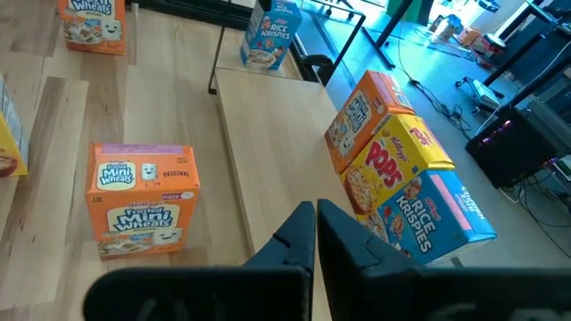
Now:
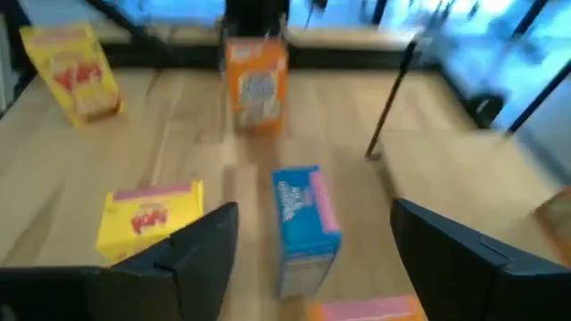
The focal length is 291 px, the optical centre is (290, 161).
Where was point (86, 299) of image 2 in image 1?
on the gripper
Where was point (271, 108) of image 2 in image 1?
[110, 29]
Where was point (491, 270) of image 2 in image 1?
on the gripper
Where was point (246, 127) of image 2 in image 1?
[80, 43]
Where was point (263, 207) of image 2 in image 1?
[91, 118]
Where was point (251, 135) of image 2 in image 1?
[87, 54]
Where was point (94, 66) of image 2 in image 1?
out of view
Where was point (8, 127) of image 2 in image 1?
out of view
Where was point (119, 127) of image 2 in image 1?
out of view
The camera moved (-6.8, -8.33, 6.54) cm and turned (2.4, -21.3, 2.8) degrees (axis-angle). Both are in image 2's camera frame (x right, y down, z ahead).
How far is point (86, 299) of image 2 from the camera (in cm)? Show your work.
Same point in image 1: it moves with the camera, so can't triangulate
Depth ≈ 3.7 cm
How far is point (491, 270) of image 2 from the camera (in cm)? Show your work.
Same point in image 1: it moves with the camera, so can't triangulate
Depth ≈ 5.9 cm
